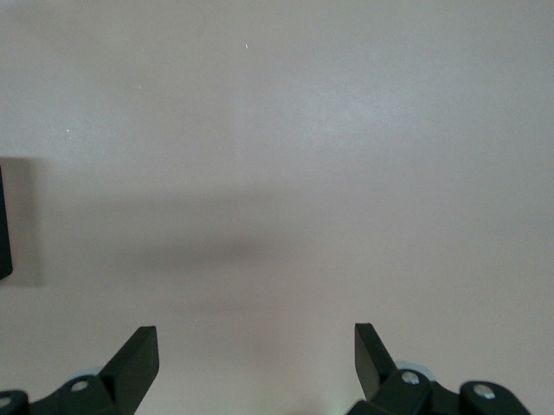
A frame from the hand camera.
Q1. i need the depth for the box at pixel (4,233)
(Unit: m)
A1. 0.642

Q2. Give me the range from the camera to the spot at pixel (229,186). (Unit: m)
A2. 0.613

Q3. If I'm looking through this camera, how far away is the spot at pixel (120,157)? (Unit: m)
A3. 0.614

